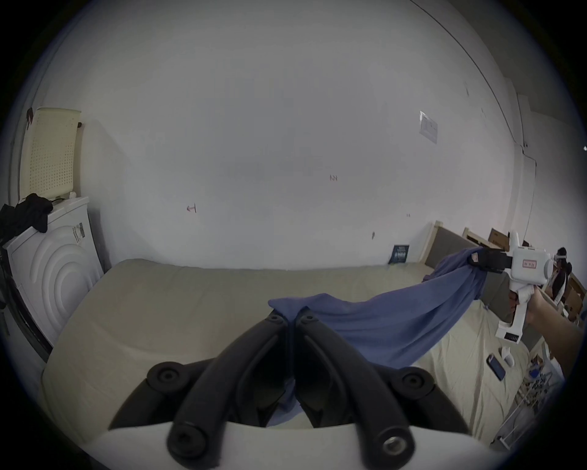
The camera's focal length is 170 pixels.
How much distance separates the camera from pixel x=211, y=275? approximately 696 mm
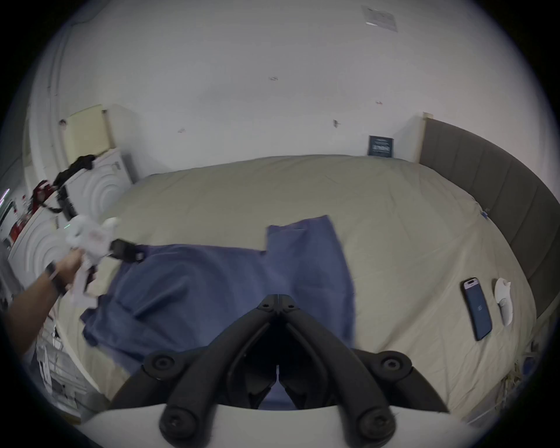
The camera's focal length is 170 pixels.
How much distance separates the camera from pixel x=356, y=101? approximately 713 mm
